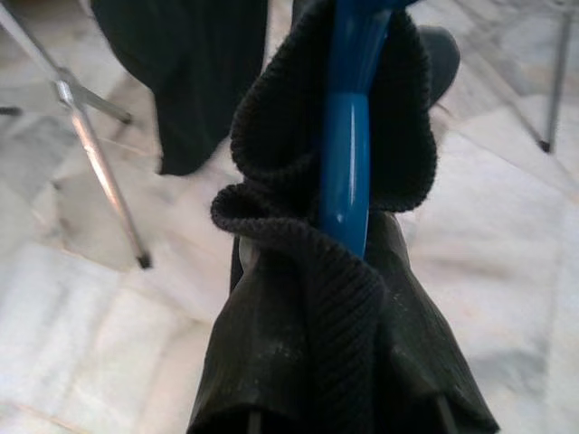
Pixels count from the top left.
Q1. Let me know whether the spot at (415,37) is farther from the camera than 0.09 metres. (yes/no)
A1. No

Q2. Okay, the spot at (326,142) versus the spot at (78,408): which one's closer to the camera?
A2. spot at (326,142)

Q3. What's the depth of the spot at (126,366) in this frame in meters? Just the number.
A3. 0.677

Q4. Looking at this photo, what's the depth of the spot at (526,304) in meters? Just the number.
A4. 0.758

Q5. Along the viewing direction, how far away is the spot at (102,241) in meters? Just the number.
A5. 0.793

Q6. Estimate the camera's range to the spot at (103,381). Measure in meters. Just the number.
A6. 0.667

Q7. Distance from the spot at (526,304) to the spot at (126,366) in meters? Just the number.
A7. 0.812

